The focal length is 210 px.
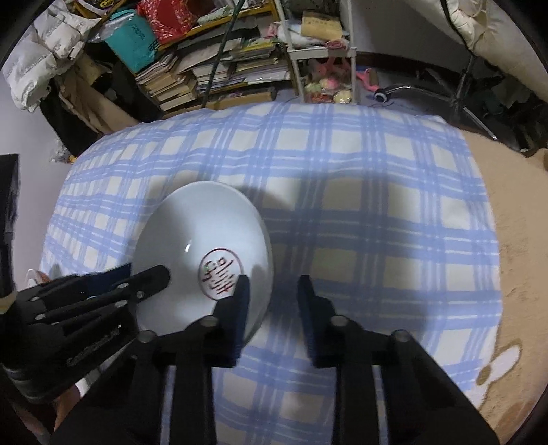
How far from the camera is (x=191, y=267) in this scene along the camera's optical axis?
0.526 ft

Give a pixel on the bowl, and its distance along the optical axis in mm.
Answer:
(202, 233), 157 mm

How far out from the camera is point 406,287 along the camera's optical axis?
116 millimetres

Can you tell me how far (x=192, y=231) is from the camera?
0.155 metres

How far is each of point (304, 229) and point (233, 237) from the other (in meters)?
0.052

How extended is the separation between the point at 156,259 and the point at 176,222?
0.111ft

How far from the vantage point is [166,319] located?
0.128 meters

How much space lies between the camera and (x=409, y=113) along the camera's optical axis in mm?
619

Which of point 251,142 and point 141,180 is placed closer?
point 251,142

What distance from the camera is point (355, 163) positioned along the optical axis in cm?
15.9

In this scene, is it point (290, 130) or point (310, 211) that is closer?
point (310, 211)

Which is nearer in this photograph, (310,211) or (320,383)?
(320,383)

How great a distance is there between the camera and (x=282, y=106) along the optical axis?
8.55 inches

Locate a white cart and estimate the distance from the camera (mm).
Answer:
(322, 51), 431 mm

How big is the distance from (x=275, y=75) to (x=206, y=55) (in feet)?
1.000

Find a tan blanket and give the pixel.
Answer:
(507, 240)

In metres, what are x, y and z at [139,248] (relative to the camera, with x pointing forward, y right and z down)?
(0.136, -0.101, 0.016)

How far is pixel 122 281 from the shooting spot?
4.28 inches

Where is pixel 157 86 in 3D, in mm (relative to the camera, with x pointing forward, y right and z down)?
(696, -531, -645)

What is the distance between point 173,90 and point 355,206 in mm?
1003
